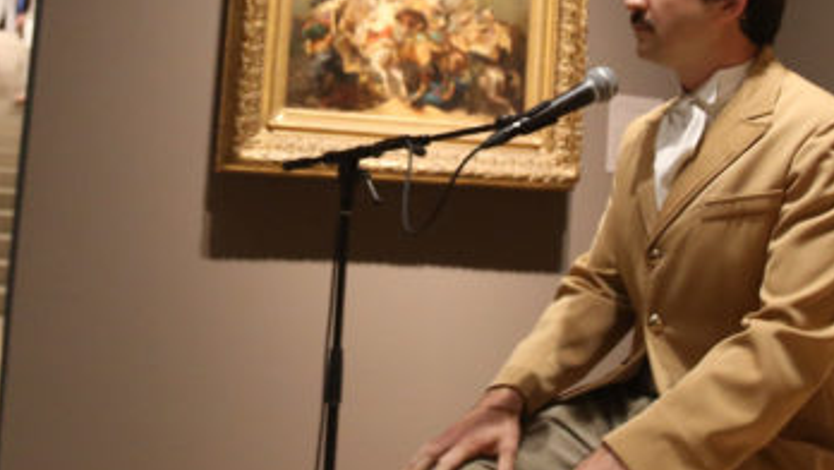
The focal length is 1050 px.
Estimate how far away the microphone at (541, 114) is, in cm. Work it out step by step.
Edges: (477, 151), (615, 73)
Real size across the line of sight ≈ 25.3 cm
Size in pixels = √((615 - 477)² + (151 - 73)²) = 159 px
Distance from the camera = focal length · real size / size in pixels = 1050 · 25.3 / 159 = 167.1 cm
